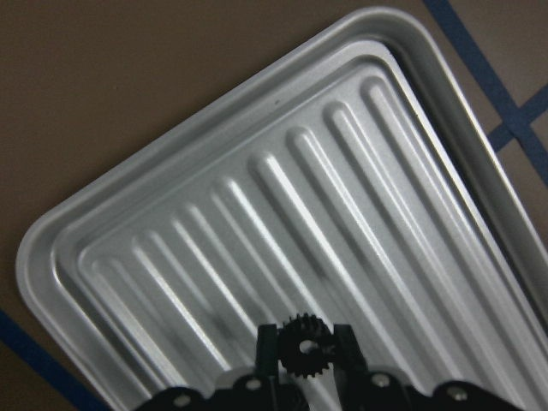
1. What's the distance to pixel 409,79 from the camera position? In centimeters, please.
18.1 cm.
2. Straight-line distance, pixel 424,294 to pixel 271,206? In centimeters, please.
8.7 cm.
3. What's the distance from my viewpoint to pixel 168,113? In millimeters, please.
168 mm.
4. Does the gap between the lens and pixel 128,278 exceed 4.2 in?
Yep.
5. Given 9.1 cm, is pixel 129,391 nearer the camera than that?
Nope.
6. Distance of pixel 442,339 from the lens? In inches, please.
7.7 in.
